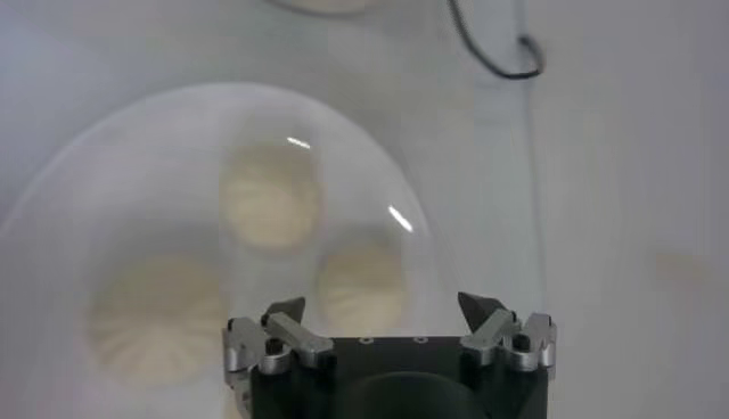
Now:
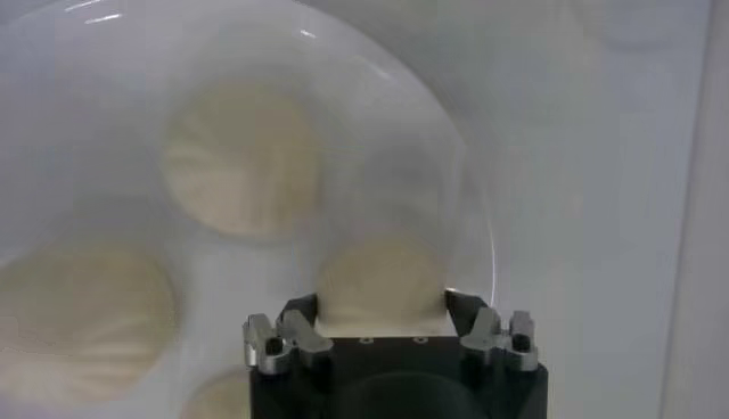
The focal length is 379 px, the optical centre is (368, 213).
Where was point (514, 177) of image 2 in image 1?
[441, 201]
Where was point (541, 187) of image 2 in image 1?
[458, 207]
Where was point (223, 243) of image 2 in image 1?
[259, 254]
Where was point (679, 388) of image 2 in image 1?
[565, 341]
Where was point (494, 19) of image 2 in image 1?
[416, 102]
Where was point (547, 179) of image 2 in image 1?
[461, 202]
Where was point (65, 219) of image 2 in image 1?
[145, 241]
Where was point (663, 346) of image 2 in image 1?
[550, 313]
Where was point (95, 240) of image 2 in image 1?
[167, 257]
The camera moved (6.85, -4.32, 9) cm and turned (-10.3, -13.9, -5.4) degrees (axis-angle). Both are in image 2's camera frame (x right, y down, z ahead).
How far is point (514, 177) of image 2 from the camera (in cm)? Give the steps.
Same point in image 1: (441, 201)
Lens distortion: small
Corrected for the turn = (441, 201) rotated by (10.3, 13.9, 5.4) degrees = (550, 140)
Parallax in y = 140 − 177 = -37 px
Pixels from centre = 140 − 213 = -73 px
Depth = (focal length × move down − pixels from centre × move ahead) ÷ parallax = (379 × (-4.32) − (-73) × 9) ÷ (-37) = (-1637.28 − (-657)) ÷ (-37) = -980.28 ÷ (-37) = 26.5 cm
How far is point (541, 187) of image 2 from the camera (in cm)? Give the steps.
Same point in image 1: (458, 207)
Lens distortion: small
Corrected for the turn = (458, 207) rotated by (10.3, 13.9, 5.4) degrees = (570, 148)
Parallax in y = 148 − 187 = -39 px
Pixels from centre = 148 − 213 = -65 px
Depth = (focal length × move down − pixels from centre × move ahead) ÷ parallax = (379 × (-4.32) − (-65) × 9) ÷ (-39) = (-1637.28 − (-585)) ÷ (-39) = -1052.28 ÷ (-39) = 27.0 cm
